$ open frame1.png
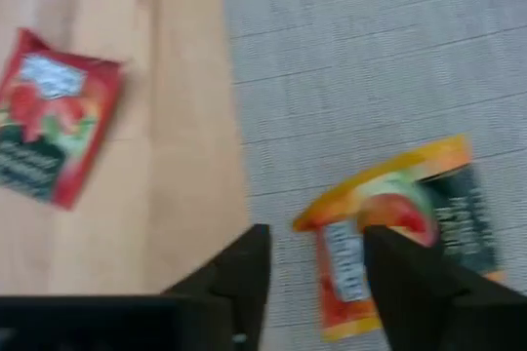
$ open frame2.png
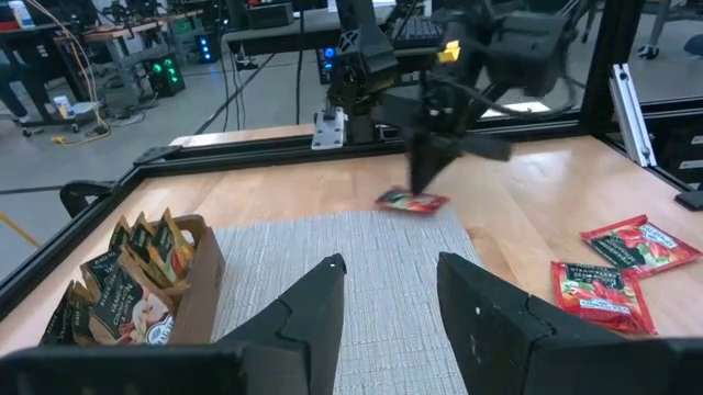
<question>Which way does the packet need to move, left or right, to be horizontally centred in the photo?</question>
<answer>Left</answer>
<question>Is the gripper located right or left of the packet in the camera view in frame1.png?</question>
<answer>Right</answer>
